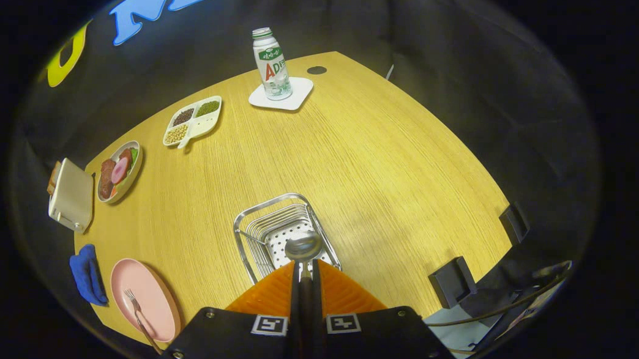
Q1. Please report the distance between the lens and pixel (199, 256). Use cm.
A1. 23.9 cm

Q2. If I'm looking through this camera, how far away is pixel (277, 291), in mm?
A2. 95 mm

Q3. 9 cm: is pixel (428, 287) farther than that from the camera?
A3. yes

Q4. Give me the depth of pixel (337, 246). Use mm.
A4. 242 mm

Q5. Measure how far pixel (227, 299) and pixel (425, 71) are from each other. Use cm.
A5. 85.6 cm

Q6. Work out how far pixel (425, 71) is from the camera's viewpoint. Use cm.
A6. 53.0 cm

